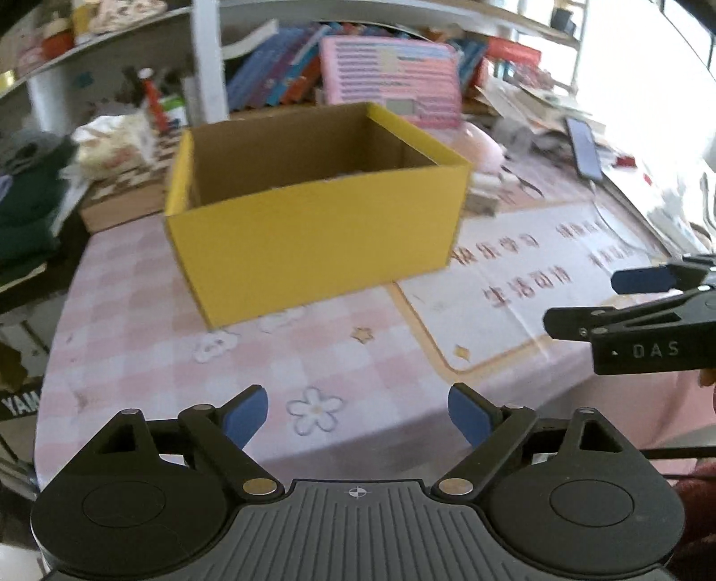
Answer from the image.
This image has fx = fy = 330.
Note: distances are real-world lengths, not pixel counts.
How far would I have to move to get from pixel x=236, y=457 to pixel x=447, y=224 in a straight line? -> 10.7 inches
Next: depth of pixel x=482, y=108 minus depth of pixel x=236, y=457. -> 24.5 inches
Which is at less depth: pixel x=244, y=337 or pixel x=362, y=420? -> Pixel x=362, y=420
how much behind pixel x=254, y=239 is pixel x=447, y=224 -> 2.6 inches
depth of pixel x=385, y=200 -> 9.6 inches
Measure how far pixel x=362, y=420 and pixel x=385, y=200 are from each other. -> 6.4 inches
